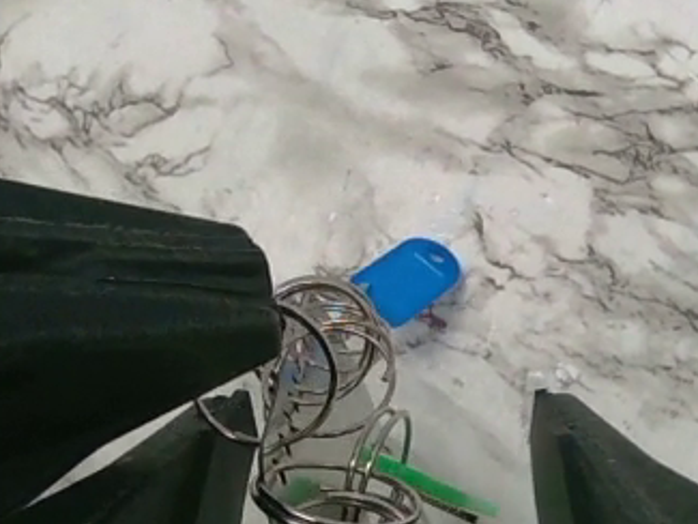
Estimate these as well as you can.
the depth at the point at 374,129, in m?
about 0.309m

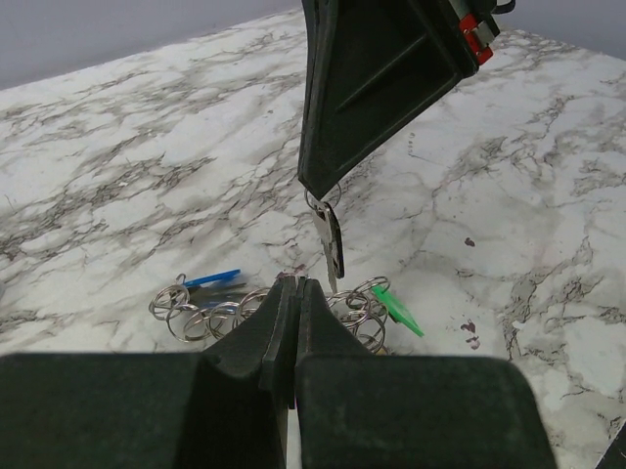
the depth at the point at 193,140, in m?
about 0.416m

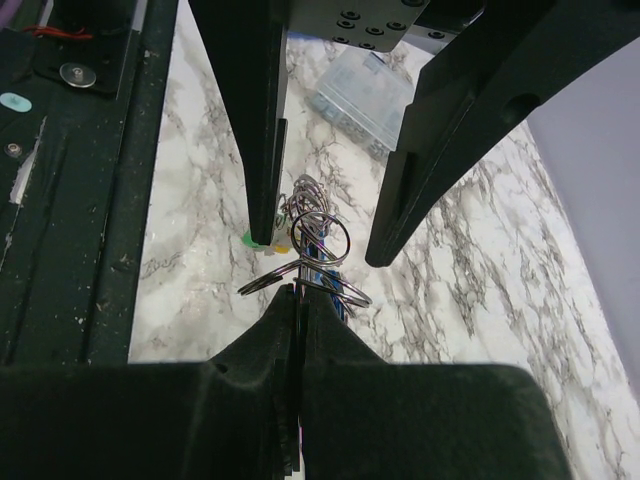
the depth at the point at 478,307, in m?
about 0.508m

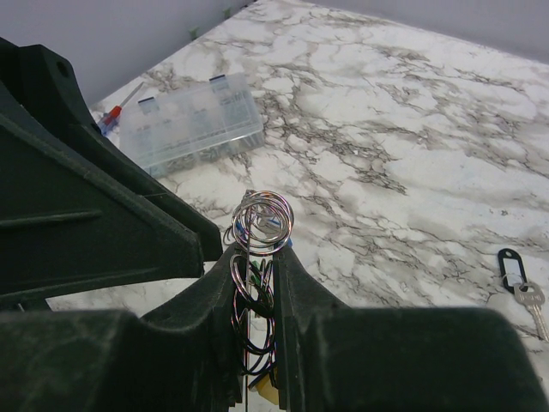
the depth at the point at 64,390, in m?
about 0.029m

